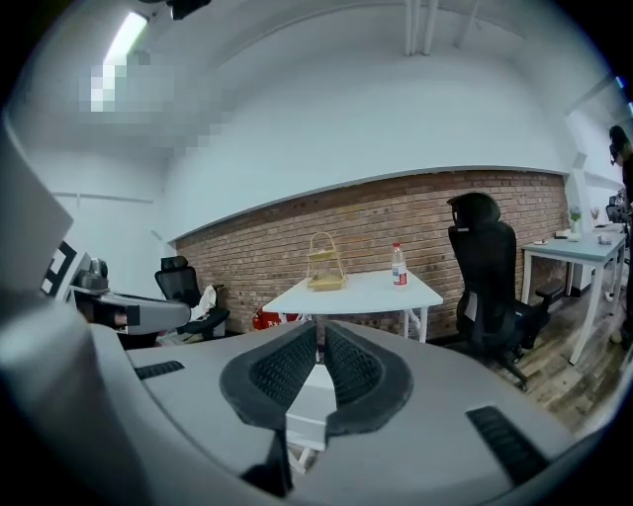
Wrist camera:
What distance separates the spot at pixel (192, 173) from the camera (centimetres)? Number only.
151.1
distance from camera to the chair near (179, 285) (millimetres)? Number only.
1337
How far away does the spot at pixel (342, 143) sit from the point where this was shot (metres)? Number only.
0.960
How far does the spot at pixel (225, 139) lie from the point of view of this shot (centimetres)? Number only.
129.7
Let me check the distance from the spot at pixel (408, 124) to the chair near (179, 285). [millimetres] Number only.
2665
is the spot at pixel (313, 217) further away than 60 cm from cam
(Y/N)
Y.
